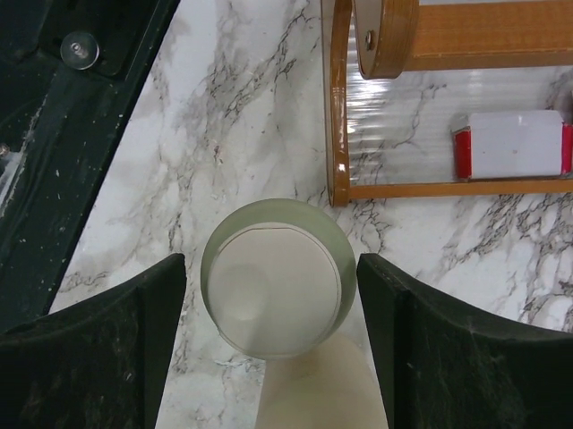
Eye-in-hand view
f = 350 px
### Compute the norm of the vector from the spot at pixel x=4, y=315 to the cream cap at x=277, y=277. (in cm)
27.8

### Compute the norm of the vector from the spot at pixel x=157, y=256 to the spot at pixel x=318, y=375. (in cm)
15.9

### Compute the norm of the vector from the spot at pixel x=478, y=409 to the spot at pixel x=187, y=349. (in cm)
25.0

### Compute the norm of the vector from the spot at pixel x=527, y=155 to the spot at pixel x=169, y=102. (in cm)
27.4

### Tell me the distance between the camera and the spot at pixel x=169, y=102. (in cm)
27.8

